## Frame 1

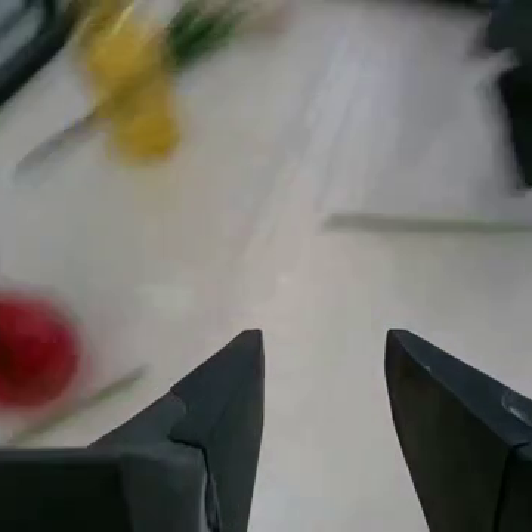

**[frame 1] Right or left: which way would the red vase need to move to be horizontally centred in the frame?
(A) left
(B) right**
B

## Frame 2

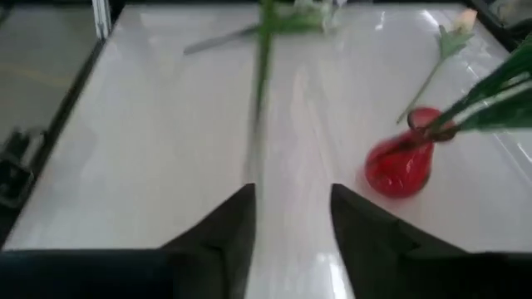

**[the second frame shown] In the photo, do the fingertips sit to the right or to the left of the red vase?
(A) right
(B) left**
B

